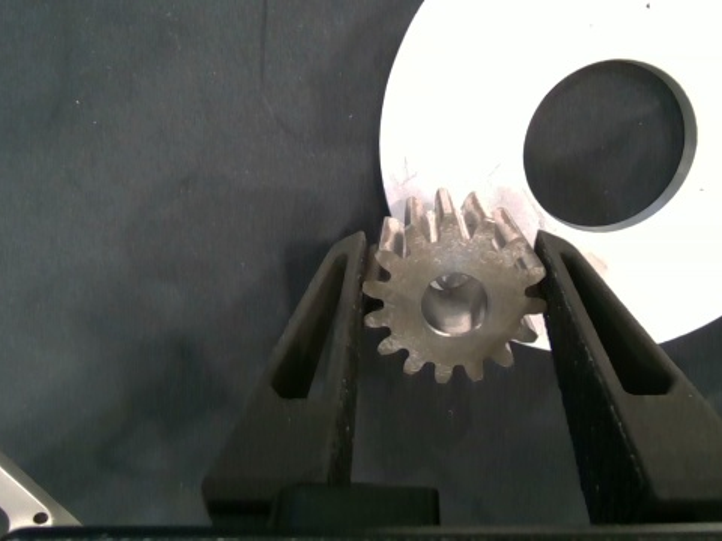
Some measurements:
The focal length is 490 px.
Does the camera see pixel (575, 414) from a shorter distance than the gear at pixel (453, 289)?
Yes.

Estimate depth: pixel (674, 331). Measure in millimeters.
153 mm.

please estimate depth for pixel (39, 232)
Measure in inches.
7.4 in.

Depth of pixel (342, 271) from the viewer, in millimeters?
107 mm.

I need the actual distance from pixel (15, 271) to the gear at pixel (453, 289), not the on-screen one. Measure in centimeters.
17.0 cm.

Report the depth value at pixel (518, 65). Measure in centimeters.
13.4 cm.

